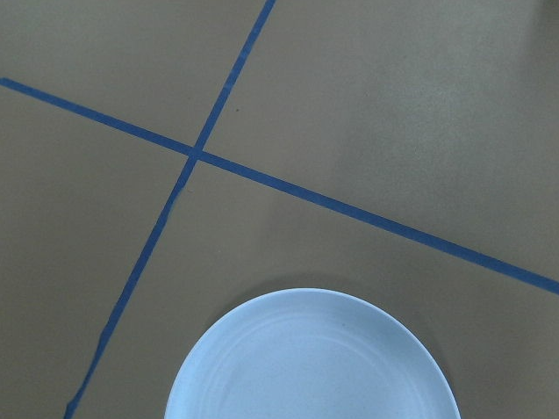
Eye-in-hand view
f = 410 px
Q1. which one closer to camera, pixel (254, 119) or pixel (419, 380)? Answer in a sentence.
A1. In the comparison between pixel (254, 119) and pixel (419, 380), the closer to the camera is pixel (419, 380).

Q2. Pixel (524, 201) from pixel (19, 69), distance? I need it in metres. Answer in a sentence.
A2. The straight-line distance between pixel (524, 201) and pixel (19, 69) is 0.544 metres.

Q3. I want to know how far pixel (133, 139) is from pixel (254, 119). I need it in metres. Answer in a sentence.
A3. The segment joining pixel (133, 139) and pixel (254, 119) has a length of 0.128 metres.

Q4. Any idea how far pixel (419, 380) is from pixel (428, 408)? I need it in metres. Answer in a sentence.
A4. The distance separating pixel (419, 380) and pixel (428, 408) is roughly 0.021 metres.

